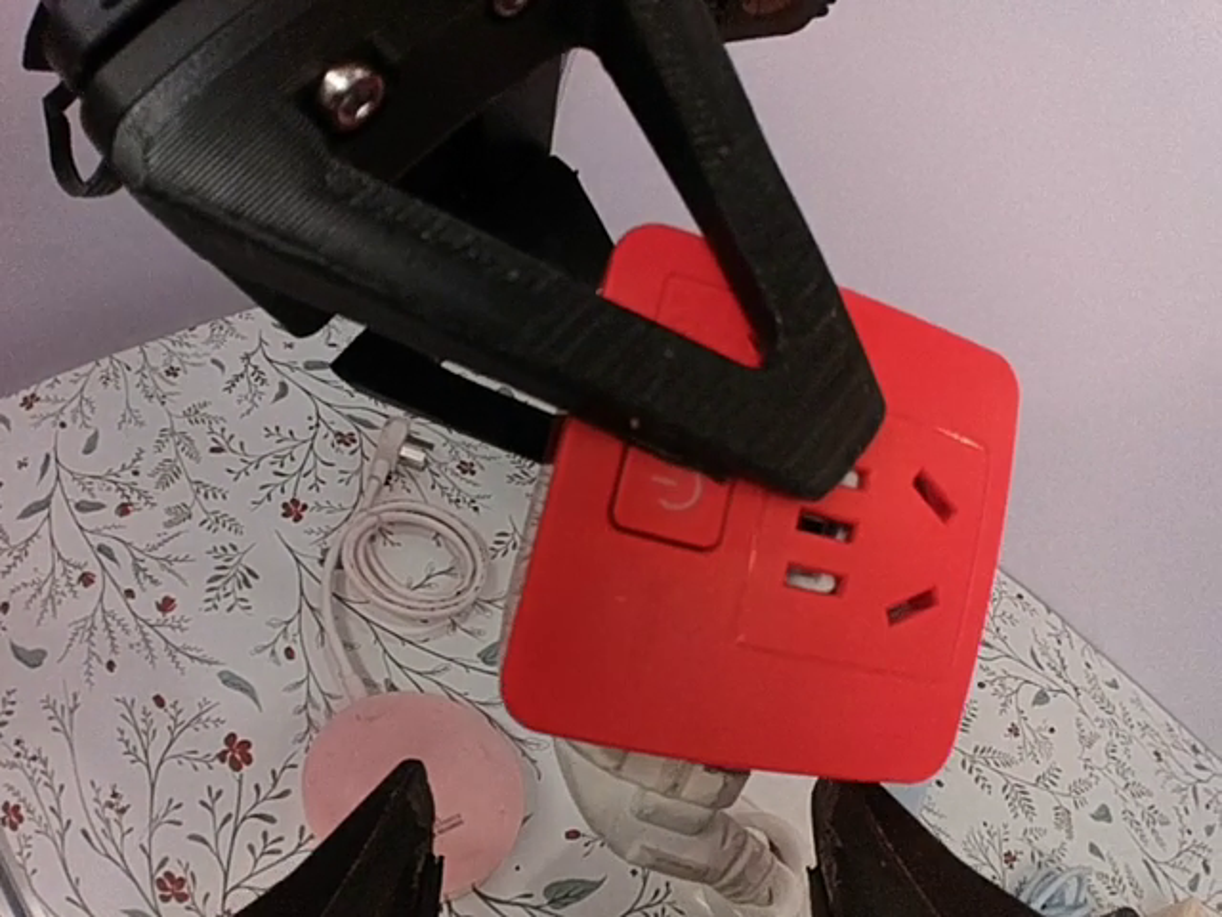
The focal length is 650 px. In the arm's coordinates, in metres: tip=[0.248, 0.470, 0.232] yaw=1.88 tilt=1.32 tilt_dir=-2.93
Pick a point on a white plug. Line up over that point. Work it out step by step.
White plug: at (673, 805)
Going straight down, the gripper lands at: (621, 791)
Offset right in the picture ≈ 0.004 m
Offset up in the picture ≈ -0.005 m
Picture right, in the arm's axes = (cos(yaw), sin(yaw)) = (cos(1.88), sin(1.88)) = (-0.304, 0.953)
Picture up, in the arm's axes = (-sin(yaw), cos(yaw)) = (-0.953, -0.304)
Move = offset right × picture right + offset up × picture up = 0.004 × (-0.304, 0.953) + (-0.005) × (-0.953, -0.304) = (0.004, 0.005) m
New position = tip + move = (0.248, 0.470) + (0.004, 0.005) = (0.252, 0.475) m
Distance to move = √(0.004² + 0.005²) = 0.006 m
Lined up before the move (within 0.02 m)? 0.006 < 0.02, so yes
